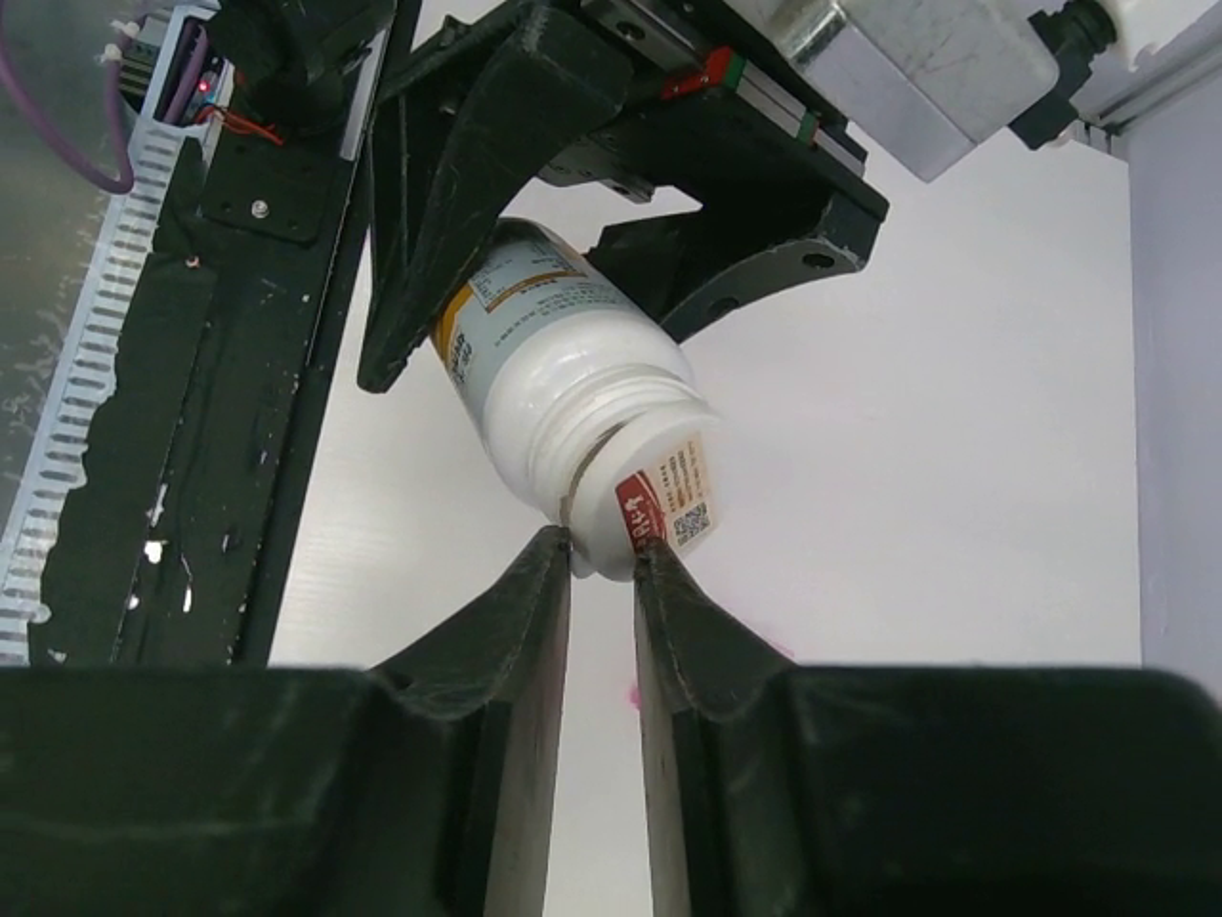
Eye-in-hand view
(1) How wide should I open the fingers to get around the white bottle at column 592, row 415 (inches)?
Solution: 1.8 inches
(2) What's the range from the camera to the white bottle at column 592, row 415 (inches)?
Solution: 5.7 inches
